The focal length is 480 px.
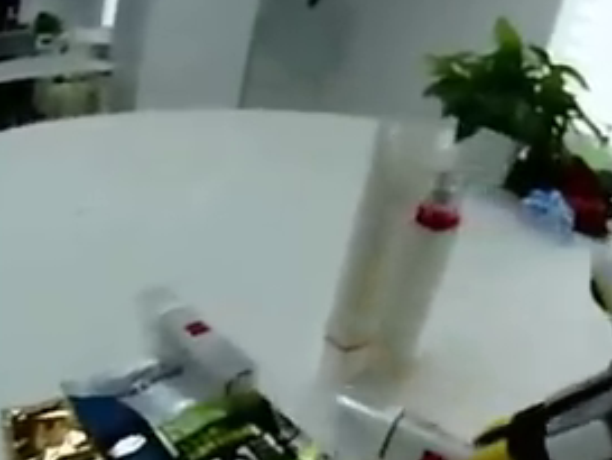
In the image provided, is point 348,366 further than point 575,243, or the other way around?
point 575,243

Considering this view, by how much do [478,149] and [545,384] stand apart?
69.5 cm

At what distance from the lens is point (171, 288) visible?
0.407 m

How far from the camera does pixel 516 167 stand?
104.0 centimetres

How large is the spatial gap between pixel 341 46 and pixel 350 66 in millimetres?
165

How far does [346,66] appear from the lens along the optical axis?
3.016 metres

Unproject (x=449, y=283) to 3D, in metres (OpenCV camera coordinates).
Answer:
(0.161, 0.057, 0.515)

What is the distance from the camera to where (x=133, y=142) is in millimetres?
832

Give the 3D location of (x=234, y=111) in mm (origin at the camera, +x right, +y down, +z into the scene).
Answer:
(-190, -324, 1238)

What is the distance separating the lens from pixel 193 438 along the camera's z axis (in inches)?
9.97

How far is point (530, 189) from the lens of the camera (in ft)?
3.298

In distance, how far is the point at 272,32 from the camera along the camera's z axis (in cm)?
340.4

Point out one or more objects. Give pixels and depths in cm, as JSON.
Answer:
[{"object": "red-capped bottle", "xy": [429, 263], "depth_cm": 32.0}, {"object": "tall tube", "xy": [371, 252], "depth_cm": 28.5}, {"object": "small white tube", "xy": [393, 436], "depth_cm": 24.6}, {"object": "potted plant", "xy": [514, 95], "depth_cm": 91.3}, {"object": "gold sachet", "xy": [48, 443], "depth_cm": 23.2}]

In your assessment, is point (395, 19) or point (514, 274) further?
point (395, 19)

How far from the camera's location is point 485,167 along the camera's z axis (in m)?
0.996

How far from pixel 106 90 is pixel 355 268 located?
3041mm

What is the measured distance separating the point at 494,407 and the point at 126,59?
9.389 ft

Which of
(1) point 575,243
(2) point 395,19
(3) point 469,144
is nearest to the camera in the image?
(1) point 575,243
